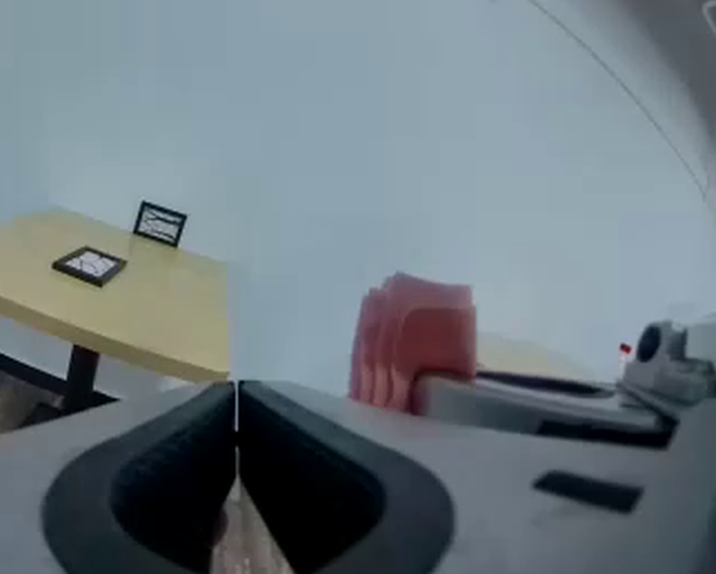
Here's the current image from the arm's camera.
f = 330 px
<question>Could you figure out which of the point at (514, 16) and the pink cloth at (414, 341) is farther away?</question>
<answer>point at (514, 16)</answer>
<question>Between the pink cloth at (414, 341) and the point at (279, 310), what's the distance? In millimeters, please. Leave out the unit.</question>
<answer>1001</answer>
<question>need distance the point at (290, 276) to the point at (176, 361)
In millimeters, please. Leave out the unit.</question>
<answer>668</answer>
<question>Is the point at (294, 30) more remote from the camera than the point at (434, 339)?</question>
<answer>yes</answer>
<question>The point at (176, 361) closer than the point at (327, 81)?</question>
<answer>yes</answer>
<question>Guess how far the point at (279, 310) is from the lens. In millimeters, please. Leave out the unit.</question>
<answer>1120</answer>
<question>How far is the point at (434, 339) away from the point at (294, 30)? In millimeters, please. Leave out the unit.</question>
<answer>1070</answer>
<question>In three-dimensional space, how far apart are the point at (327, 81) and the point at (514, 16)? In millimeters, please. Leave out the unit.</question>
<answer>894</answer>
